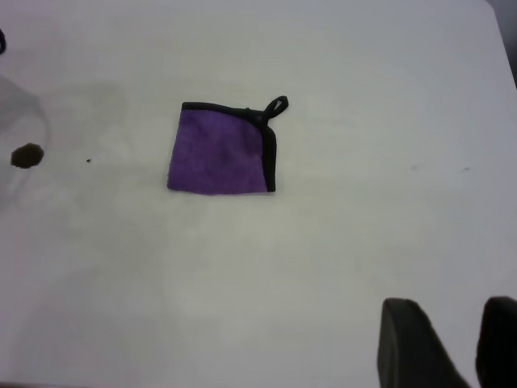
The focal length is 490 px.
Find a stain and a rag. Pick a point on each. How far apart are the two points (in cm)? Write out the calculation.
Stain: at (28, 155), depth ≈ 56.2 cm
Rag: at (220, 152), depth ≈ 55.2 cm
Difference in the image plane ≈ 21.7 cm
Depth difference = 56.2 - 55.2 = 1.0 cm
Total distance = √(difference in the image plane² + depth difference²) = √(21.7² + 1.0²) = 21.7 cm
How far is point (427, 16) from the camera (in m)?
0.696
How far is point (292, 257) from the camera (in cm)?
50.2
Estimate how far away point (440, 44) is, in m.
0.667
